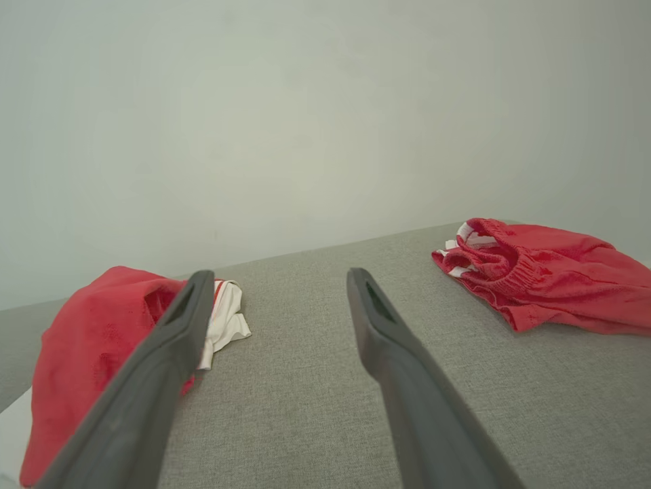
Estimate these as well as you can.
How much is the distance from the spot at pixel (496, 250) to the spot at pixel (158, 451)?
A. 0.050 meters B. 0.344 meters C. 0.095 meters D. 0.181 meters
B. 0.344 meters
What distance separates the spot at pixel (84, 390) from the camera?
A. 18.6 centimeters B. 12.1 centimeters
A. 18.6 centimeters
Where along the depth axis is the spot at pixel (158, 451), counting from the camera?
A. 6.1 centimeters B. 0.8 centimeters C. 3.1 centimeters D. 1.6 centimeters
A. 6.1 centimeters
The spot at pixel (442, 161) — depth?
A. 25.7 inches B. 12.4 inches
A. 25.7 inches
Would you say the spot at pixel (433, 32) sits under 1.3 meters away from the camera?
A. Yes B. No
A. Yes
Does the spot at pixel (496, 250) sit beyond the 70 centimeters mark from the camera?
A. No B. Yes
A. No
